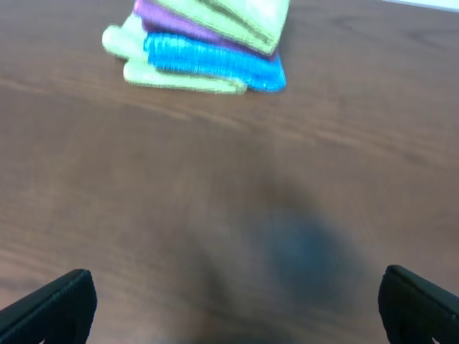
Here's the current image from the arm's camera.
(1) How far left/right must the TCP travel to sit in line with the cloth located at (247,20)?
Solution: 1.5 centimetres to the right
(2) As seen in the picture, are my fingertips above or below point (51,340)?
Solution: above
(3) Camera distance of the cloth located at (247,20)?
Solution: 29.1 centimetres
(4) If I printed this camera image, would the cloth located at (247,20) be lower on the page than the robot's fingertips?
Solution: no
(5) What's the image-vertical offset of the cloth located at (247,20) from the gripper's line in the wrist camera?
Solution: 7.3 centimetres up
